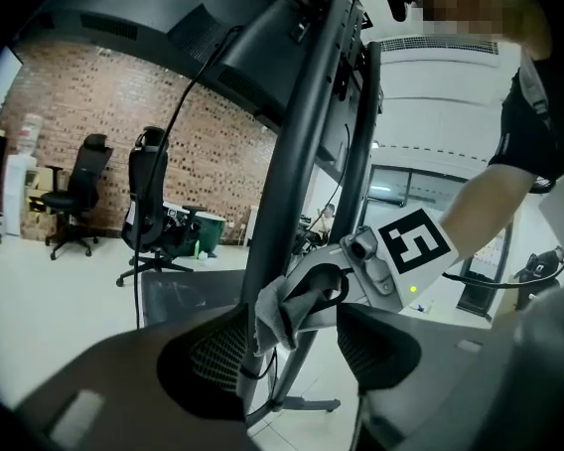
distance from camera to the spot at pixel [169, 269] (feet)	4.0
distance camera to the spot at pixel [211, 152] (feet)	7.2
viewer distance to the spot at pixel [178, 224] (feet)	3.5
lens-to-spot at pixel [178, 184] distance (feet)	6.5
sensor-to-spot at pixel [320, 226] distance (feet)	9.3
farther-by the spot at pixel [155, 237] vs the spot at pixel [280, 204] (feet)	2.2
